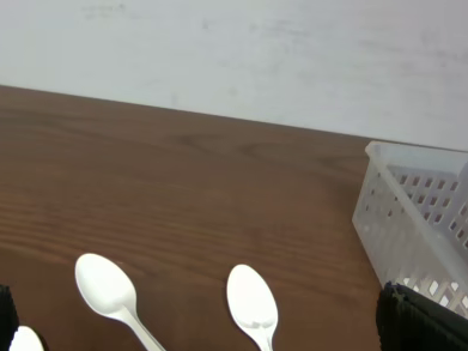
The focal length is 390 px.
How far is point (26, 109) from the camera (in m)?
0.56
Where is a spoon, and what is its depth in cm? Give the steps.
Location: (249, 294)
Edges: (241, 330), (277, 318)
Apparent span = √((277 - 241)² + (330 - 318)²) = 38 px
Actual span ≈ 2.9 cm
Distance = focal length · actual span / apparent span = 390 · 2.9 / 38 = 29.8 cm
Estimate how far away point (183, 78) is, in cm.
58.9
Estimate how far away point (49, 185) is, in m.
0.42
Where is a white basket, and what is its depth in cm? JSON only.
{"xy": [465, 235], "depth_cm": 39.1}
